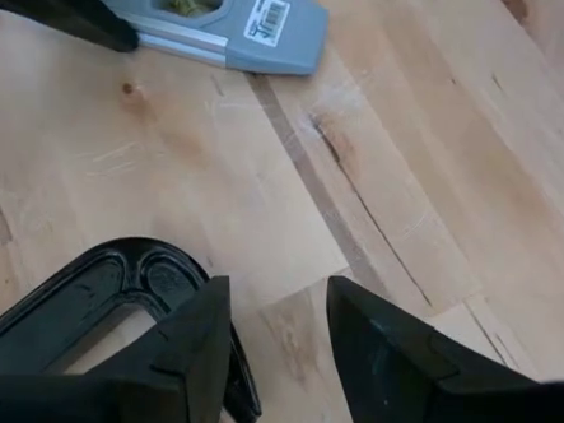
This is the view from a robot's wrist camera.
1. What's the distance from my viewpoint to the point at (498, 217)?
The depth is 17.8 cm.
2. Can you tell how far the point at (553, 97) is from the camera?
It's roughly 19.8 cm from the lens.
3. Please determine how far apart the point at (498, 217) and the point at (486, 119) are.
Around 4.5 cm, point to point.
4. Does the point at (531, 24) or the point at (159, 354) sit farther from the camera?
That would be the point at (531, 24).
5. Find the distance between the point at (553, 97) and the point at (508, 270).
Estimated: 8.6 cm.
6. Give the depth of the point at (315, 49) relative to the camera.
The point at (315, 49) sits about 17.6 cm away.
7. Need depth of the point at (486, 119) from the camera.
I'd estimate 19.1 cm.
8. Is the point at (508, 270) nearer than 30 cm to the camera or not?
Yes.
